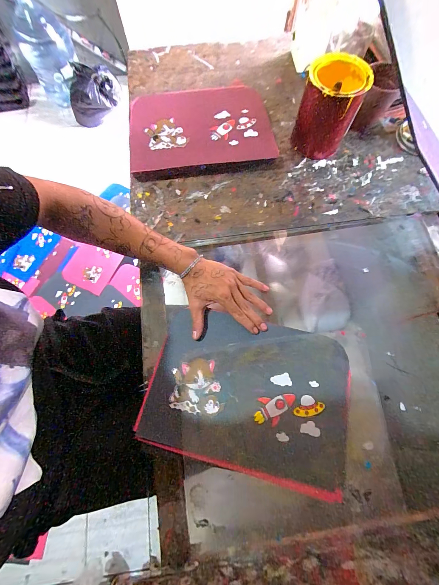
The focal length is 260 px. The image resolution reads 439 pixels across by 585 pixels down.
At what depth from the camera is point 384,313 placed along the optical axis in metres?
0.510

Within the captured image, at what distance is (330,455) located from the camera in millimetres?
386

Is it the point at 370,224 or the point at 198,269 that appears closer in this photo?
the point at 198,269

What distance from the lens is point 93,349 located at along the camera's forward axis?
0.491 meters

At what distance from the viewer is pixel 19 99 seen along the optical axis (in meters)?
1.198

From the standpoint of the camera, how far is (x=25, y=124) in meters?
1.293

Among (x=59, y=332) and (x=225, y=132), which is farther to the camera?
(x=225, y=132)

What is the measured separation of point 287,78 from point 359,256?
0.503 m

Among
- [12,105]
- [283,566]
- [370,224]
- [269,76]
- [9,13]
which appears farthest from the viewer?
[12,105]

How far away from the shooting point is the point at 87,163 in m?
1.507

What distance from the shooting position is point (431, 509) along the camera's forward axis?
37.5 cm

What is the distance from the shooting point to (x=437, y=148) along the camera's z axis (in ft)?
1.059

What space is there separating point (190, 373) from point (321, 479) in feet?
0.800

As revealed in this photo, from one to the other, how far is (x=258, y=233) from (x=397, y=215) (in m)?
0.281

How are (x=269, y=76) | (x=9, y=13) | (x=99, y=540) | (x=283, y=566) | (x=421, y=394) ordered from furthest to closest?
(x=9, y=13), (x=99, y=540), (x=269, y=76), (x=421, y=394), (x=283, y=566)

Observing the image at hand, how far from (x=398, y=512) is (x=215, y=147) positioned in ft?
2.301

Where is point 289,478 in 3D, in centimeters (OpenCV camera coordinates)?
(10.2, 27.1, 37.8)

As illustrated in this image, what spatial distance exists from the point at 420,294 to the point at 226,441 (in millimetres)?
427

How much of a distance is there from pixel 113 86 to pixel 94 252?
0.741 metres

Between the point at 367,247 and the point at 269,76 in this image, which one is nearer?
the point at 367,247

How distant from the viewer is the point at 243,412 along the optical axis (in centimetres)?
40.7

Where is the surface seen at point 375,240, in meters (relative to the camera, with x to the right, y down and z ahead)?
(0.306, -0.101, 0.507)

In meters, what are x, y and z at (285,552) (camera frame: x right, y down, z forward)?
(0.091, 0.356, 0.354)
